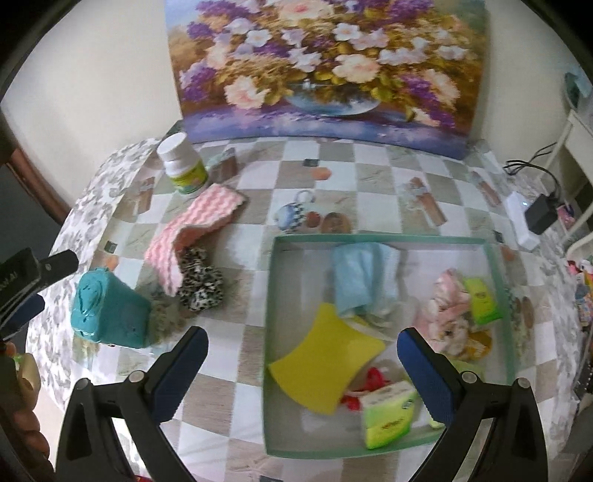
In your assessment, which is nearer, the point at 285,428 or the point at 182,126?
the point at 285,428

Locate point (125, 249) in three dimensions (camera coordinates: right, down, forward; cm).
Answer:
(-29.6, -2.0, 30.1)

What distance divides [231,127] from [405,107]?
33.7 centimetres

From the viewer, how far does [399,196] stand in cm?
31.0

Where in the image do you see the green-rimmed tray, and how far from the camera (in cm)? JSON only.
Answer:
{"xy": [269, 334], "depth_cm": 21.8}

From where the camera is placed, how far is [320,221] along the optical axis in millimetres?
298

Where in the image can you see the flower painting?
[326,63]

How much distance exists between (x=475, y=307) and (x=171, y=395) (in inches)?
10.88

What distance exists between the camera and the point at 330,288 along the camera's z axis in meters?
0.253

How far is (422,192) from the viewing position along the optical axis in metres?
0.312

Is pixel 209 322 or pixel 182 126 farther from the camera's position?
pixel 182 126

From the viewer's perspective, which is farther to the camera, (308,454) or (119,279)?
(119,279)

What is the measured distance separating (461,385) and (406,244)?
0.225 m

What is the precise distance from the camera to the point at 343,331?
20.0 cm

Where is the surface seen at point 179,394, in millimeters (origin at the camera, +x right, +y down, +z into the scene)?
(-49, 54, 72)

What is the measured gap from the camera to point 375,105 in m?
0.321

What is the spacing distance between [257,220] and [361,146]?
0.783 ft

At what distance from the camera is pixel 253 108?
354mm

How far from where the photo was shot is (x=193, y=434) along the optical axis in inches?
7.16
